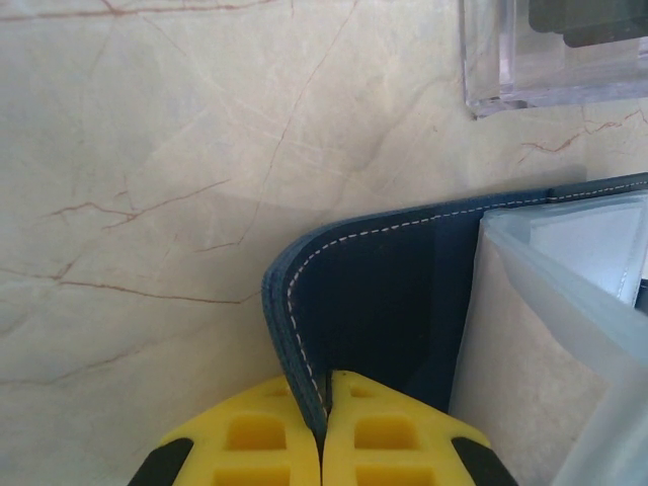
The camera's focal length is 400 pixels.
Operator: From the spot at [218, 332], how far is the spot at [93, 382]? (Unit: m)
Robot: 0.022
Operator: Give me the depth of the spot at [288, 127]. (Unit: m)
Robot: 0.073
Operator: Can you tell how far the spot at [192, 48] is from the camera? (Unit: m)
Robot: 0.061
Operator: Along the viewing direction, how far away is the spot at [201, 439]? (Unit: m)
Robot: 0.061
